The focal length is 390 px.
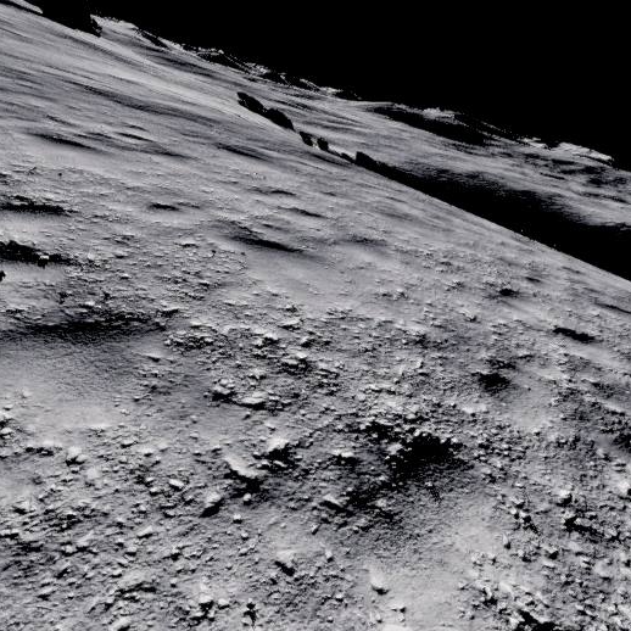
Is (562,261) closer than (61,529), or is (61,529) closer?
(61,529)

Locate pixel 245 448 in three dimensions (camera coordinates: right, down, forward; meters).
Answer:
(-0.36, 0.70, 1.99)

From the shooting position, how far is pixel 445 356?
3449 millimetres

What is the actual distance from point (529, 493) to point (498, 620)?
2.84 ft

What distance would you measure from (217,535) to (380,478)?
0.91m

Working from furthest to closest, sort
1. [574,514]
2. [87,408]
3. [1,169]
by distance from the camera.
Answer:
[1,169] → [574,514] → [87,408]

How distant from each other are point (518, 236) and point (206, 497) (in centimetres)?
1192

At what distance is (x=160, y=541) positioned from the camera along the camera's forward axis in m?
1.49

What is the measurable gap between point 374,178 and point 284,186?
5943 millimetres

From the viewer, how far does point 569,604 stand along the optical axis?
1.74 meters

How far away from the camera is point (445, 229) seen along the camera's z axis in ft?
26.9

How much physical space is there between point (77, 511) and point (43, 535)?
13cm

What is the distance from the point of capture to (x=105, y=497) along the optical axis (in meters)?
1.58

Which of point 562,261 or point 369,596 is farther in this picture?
point 562,261

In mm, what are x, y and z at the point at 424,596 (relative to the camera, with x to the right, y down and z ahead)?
(455, 1174, 1598)

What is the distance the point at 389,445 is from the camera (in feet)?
7.56

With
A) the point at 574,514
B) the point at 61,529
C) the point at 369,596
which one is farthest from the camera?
the point at 574,514

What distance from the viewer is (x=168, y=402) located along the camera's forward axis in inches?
83.4

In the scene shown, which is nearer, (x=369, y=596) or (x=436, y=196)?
(x=369, y=596)

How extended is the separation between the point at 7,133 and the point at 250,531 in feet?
22.4

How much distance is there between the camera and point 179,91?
19637 mm

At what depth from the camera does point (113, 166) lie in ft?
18.6

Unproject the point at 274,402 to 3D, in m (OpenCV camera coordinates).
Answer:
(-0.25, 0.53, 2.35)
